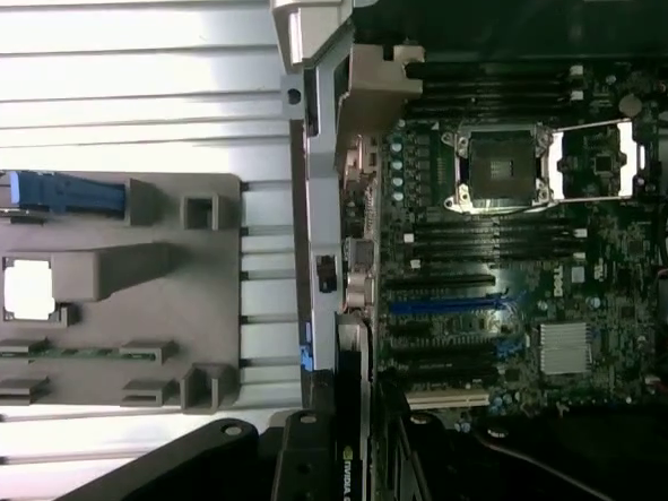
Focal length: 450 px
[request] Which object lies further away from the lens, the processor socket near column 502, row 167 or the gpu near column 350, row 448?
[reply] the processor socket
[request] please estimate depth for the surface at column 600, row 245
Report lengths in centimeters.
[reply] 38.8 centimeters
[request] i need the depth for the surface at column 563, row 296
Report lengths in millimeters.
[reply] 390 millimeters
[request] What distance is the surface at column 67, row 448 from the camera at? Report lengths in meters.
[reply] 0.407 meters
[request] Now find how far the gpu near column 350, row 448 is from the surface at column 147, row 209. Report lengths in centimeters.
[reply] 31.4 centimeters
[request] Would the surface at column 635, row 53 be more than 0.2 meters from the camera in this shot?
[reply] yes
